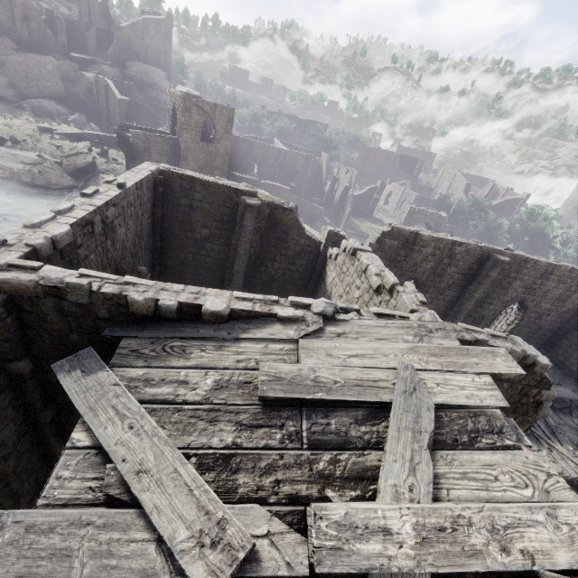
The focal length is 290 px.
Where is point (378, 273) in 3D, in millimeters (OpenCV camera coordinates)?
(3146, -553, 10117)

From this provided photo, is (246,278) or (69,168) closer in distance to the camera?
(246,278)

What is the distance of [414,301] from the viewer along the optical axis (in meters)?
8.20

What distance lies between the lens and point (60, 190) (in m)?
29.0

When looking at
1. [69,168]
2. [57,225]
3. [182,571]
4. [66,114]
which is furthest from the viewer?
[66,114]

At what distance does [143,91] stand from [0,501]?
7005cm

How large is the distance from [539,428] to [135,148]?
41.3 meters

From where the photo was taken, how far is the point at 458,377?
5.49m

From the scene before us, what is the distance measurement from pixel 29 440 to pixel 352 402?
308 inches

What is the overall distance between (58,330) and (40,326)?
316mm

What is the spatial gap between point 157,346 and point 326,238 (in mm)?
11609

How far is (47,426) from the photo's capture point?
718 centimetres

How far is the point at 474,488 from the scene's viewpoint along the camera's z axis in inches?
161

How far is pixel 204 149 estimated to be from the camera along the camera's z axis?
1359 inches

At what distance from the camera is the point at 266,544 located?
11.1ft

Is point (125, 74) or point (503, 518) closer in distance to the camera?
point (503, 518)

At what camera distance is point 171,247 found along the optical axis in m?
15.2

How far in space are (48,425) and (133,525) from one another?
18.3 ft

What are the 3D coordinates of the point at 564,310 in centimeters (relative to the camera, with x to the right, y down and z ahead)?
(1945, 150, 2038)

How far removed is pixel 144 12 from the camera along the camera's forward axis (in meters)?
63.0

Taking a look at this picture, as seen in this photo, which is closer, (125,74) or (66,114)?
(66,114)

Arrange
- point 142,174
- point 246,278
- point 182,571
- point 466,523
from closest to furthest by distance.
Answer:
point 182,571, point 466,523, point 142,174, point 246,278

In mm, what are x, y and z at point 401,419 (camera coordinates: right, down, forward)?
(1812, 2103, 4656)
